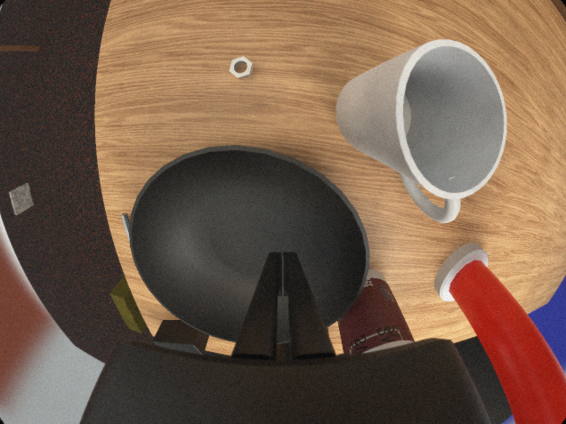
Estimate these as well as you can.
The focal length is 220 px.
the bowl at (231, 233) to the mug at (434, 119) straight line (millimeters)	197
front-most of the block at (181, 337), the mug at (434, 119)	mug
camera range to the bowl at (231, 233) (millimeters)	201
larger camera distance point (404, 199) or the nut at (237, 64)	point (404, 199)
